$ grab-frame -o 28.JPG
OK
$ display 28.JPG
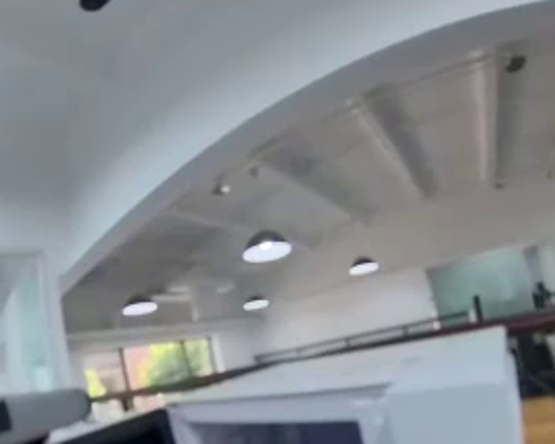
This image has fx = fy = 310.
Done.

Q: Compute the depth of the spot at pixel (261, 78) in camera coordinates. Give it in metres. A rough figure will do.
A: 1.7 metres
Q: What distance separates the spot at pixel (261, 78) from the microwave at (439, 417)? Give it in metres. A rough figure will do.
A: 1.7 metres
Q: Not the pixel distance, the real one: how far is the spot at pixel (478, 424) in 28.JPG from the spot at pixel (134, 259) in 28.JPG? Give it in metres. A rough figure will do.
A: 6.0 metres
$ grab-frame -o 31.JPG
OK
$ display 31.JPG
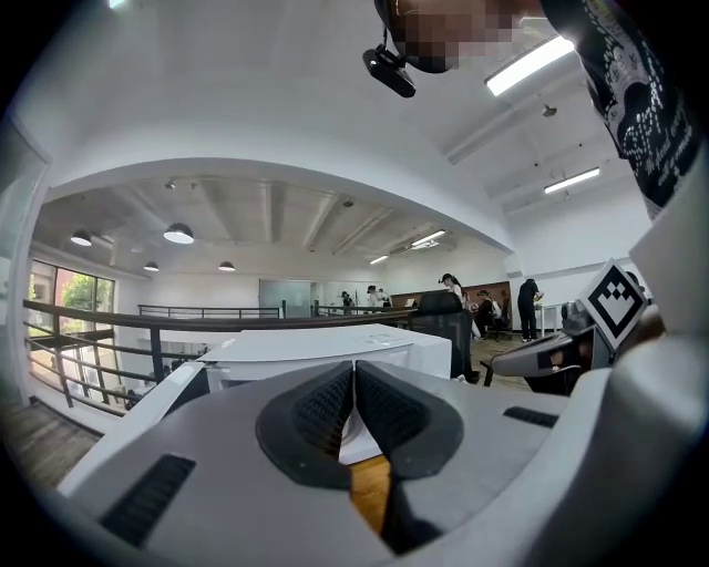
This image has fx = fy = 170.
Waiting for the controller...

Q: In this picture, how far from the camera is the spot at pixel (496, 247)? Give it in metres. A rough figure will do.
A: 3.1 metres
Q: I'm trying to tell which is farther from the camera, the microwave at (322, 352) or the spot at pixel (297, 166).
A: the spot at pixel (297, 166)
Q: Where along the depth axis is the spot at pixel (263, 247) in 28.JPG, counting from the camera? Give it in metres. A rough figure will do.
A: 3.6 metres
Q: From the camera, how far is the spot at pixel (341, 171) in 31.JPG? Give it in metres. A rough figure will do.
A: 1.3 metres
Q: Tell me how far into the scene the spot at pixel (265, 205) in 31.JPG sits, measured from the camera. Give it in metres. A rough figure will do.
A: 3.6 metres
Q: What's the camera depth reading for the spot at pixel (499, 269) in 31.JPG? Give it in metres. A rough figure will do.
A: 3.6 metres
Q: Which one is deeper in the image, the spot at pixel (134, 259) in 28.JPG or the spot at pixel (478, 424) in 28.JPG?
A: the spot at pixel (134, 259) in 28.JPG
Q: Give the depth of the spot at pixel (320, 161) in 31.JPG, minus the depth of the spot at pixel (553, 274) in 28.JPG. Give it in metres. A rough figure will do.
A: -2.7 metres
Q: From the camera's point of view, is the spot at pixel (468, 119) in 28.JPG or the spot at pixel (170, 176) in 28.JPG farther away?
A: the spot at pixel (468, 119) in 28.JPG
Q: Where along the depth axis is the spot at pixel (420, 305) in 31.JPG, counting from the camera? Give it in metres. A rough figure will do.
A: 1.3 metres
